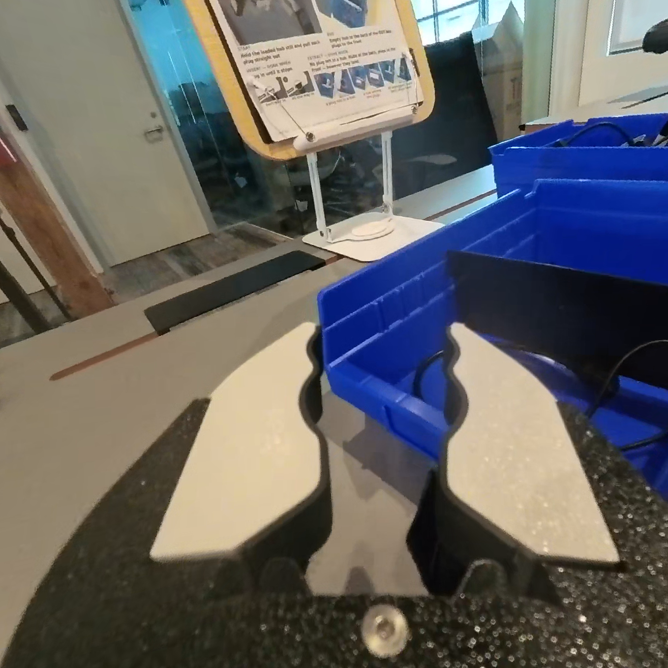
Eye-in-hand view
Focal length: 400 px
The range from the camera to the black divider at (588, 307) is 252 mm.
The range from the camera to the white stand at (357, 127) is 574 mm.
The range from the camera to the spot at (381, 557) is 207 mm.
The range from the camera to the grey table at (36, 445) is 379 mm.
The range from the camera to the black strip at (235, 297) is 575 mm.
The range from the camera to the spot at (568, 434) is 77 mm.
